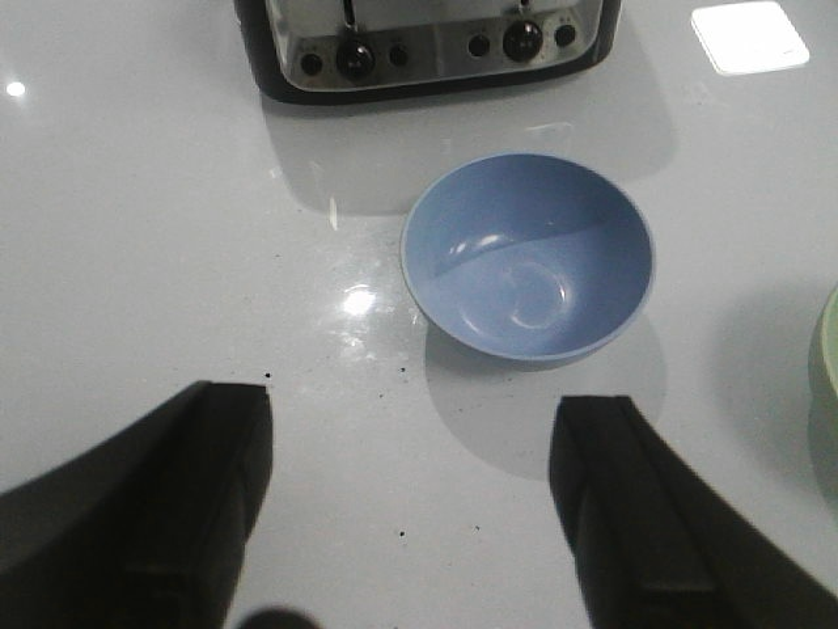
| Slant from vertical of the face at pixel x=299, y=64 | 16° |
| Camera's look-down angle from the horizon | 61° |
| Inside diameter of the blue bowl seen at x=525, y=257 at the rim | 12.8 cm |
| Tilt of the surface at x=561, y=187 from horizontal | 67° |
